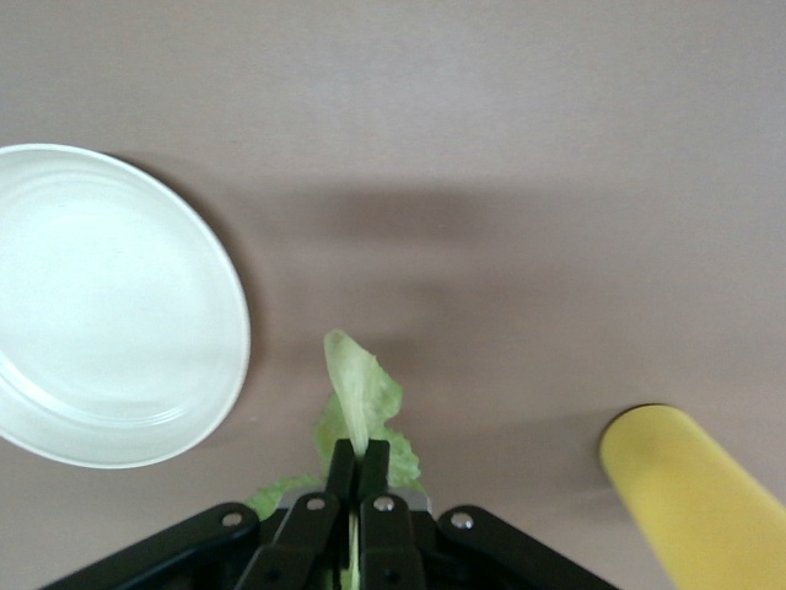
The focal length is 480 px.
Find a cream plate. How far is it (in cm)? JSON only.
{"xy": [127, 338], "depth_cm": 30.0}
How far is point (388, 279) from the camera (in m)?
0.290
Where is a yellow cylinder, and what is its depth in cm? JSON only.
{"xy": [710, 523], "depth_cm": 22.0}
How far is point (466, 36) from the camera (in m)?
0.250
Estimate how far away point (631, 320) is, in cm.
29.4
